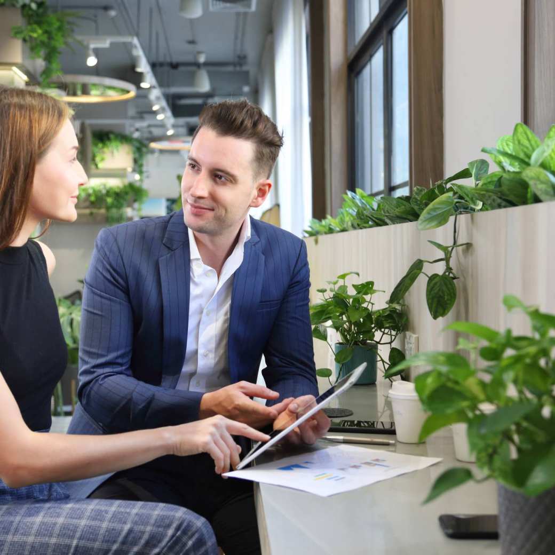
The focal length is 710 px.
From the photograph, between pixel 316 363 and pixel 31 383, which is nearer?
pixel 31 383

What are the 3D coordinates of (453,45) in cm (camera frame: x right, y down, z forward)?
(58, -77, 235)

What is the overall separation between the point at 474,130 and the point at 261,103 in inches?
410

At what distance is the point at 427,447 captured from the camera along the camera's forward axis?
4.70 feet

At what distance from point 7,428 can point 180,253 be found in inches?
30.6

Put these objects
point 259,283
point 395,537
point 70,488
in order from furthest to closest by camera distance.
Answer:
point 259,283 > point 70,488 > point 395,537

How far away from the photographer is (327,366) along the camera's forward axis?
2.92 metres

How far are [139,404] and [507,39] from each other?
138cm

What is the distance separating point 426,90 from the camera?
2.46 m

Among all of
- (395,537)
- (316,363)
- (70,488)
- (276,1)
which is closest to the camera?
(395,537)

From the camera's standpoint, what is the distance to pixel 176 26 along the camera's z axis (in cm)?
1098

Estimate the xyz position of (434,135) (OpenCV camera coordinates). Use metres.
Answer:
(0.54, -0.49, 2.45)

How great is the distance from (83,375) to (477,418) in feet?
4.26

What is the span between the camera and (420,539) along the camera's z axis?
914mm

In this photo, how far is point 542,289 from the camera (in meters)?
1.13

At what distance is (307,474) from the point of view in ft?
4.02

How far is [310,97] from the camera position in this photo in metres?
5.54

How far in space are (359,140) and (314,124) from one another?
0.67m

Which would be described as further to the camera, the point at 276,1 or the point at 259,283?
the point at 276,1

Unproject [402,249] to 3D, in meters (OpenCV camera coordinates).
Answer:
(0.37, -0.08, 2.08)

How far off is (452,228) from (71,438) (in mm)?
940

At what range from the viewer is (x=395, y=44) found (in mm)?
3652
